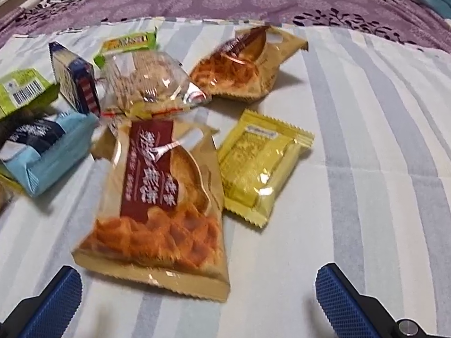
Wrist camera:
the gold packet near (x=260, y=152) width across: 4.7 cm
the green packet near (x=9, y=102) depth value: 20.4 cm
